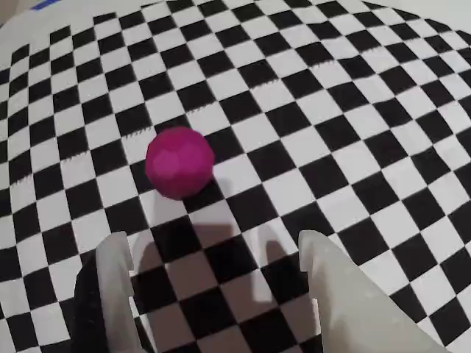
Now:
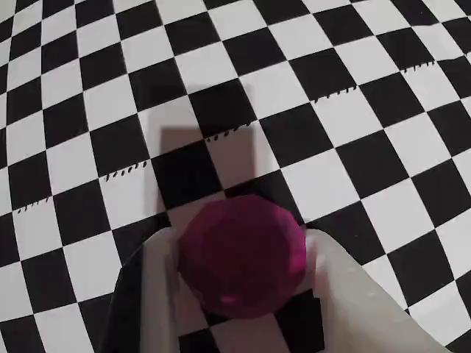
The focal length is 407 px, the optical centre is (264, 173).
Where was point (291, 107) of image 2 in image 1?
[238, 93]
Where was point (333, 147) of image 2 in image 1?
[263, 112]
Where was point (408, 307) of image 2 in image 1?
[316, 199]
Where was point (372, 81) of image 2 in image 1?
[289, 75]
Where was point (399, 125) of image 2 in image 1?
[306, 97]
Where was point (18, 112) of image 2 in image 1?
[62, 107]
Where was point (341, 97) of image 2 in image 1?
[269, 85]
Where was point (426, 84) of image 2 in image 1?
[326, 74]
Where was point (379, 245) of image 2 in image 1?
[293, 163]
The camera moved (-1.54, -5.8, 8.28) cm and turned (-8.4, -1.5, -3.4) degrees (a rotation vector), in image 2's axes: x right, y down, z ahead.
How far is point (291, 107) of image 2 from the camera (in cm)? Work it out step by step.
In image 1: (238, 93)
Lens distortion: small
Corrected for the turn = (238, 93) rotated by (8.4, 1.5, 3.4) degrees = (255, 28)
Shift in y = 28 − 107 = -79 px
Pixels from centre = 28 − 173 = -145 px
Depth = (focal length × move down − pixels from centre × move ahead) ÷ shift = (407 × (-5.8) − (-145) × 8.28) ÷ (-79) = (-2360.6 − (-1200.6)) ÷ (-79) = -1160 ÷ (-79) = 14.7 cm
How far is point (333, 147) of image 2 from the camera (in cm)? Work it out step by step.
In image 1: (263, 112)
Lens distortion: small
Corrected for the turn = (263, 112) rotated by (8.4, 1.5, 3.4) degrees = (279, 50)
Shift in y = 50 − 147 = -97 px
Pixels from centre = 50 − 173 = -123 px
Depth = (focal length × move down − pixels from centre × move ahead) ÷ shift = (407 × (-5.8) − (-123) × 8.28) ÷ (-97) = (-2360.6 − (-1018.44)) ÷ (-97) = -1342.16 ÷ (-97) = 13.8 cm
